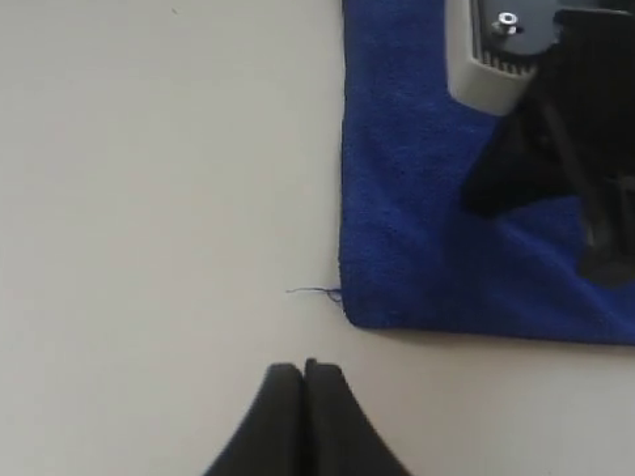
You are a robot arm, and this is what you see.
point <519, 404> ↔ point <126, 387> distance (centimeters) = 18.4
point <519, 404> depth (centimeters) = 30.8
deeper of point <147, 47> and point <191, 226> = point <147, 47>
